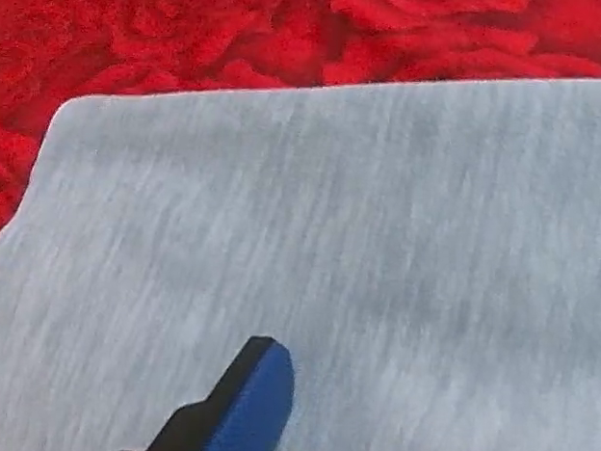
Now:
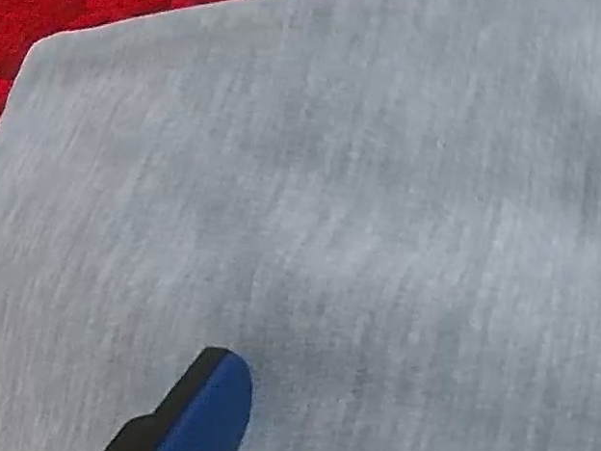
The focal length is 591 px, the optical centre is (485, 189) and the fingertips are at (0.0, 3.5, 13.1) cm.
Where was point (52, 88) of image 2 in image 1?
[81, 167]
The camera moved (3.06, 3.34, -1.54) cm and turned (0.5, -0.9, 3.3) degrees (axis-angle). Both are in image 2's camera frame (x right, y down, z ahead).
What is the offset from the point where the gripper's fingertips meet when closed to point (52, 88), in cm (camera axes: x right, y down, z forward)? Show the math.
Match in image 1: (81, 167)
Lens distortion: too large to triangulate
Depth by eye ≈ 14.4 cm
Right of the camera ≈ -13.3 cm
Down from the camera ≈ -3.1 cm
From the fingertips = (right, down, depth) − fingertips = (-13.3, -3.1, 14.4) − (0.0, 3.5, 13.1) = (-13.3, -6.6, 1.3) cm
Between the fingers? no
